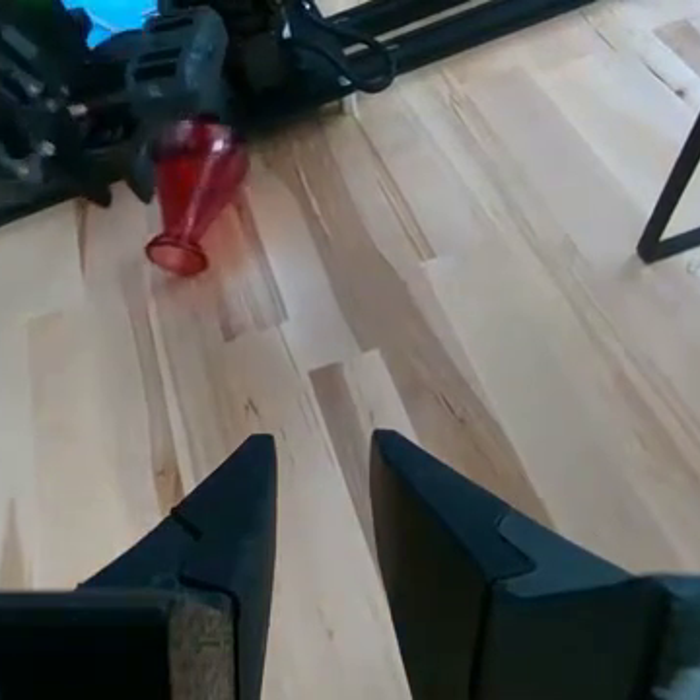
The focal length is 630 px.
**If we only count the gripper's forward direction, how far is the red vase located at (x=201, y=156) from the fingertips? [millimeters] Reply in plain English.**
Moving straight along its axis, the tool tip reaches the level of the red vase located at (x=201, y=156) after 308 mm.

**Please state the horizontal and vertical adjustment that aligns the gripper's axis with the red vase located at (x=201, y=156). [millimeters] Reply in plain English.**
To line the gripper up with the red vase located at (x=201, y=156) in its own frame, it should move 50 mm to the left and 32 mm up.

